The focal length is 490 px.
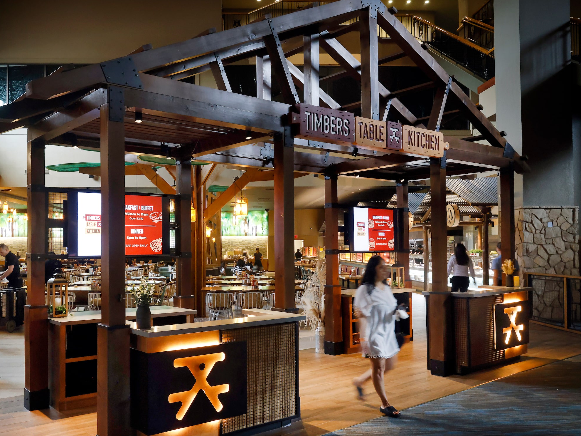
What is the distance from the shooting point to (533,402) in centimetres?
534

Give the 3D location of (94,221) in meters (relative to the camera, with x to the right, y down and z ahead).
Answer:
(-2.00, 0.03, 4.85)

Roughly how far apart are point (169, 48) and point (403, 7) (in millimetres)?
16525

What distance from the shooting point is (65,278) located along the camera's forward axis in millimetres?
12323

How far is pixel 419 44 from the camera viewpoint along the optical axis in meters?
6.25

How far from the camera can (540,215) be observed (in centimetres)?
1098

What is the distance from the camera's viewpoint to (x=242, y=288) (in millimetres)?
9916

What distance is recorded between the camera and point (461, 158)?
23.2 feet

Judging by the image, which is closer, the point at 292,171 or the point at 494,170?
the point at 292,171

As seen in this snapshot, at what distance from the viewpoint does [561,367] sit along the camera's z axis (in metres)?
6.90

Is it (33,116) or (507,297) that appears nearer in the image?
(33,116)

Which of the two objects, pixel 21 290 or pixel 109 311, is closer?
pixel 109 311

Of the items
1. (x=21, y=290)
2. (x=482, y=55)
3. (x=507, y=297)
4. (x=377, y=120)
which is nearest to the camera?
(x=377, y=120)

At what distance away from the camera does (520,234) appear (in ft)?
36.1

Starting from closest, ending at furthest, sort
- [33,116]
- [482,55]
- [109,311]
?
1. [109,311]
2. [33,116]
3. [482,55]

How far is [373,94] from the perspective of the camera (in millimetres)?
5744

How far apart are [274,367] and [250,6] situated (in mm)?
16173

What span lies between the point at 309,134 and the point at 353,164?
266 cm

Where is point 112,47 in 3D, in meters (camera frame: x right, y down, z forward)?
(-5.04, -4.84, 13.67)

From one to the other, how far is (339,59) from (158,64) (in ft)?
9.46

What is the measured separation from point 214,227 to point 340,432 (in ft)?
50.2

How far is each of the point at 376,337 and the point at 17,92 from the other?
13455mm

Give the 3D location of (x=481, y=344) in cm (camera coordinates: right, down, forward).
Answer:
(254, 170, 672)
